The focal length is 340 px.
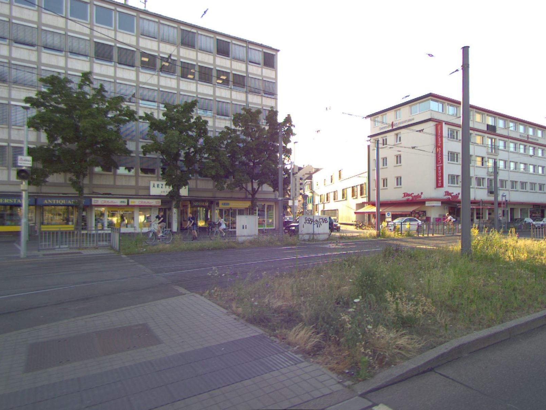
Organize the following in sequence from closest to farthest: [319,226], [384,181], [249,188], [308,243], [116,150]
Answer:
[308,243] → [319,226] → [116,150] → [249,188] → [384,181]

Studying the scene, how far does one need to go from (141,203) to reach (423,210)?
103 ft

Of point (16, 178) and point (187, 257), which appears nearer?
point (187, 257)

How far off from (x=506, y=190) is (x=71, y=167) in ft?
180

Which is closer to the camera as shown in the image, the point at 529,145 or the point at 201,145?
the point at 201,145

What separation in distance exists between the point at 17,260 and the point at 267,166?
1966 centimetres

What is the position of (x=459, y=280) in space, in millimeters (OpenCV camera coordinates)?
(3546, 1377, 6213)

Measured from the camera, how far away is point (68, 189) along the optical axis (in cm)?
2880

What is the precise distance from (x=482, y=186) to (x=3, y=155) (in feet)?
175

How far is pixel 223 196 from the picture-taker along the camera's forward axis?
33.1m

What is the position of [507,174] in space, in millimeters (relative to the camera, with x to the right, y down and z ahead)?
(35210, -4352, 48720)

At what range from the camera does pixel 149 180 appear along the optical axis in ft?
98.5

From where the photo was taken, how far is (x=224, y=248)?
15.0 m

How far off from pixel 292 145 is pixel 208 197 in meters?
9.55

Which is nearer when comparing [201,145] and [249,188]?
[201,145]

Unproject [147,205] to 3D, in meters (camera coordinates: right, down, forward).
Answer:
(-11.52, 0.03, 31.70)

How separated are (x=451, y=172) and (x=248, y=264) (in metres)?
39.9

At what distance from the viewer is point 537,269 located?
25.7ft

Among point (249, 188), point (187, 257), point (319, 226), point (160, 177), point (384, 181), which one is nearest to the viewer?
point (187, 257)

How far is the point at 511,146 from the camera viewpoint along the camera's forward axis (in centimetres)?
4983

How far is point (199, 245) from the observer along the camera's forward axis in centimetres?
1489

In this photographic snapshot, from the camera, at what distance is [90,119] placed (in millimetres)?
22580

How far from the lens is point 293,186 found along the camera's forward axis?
18.5 metres
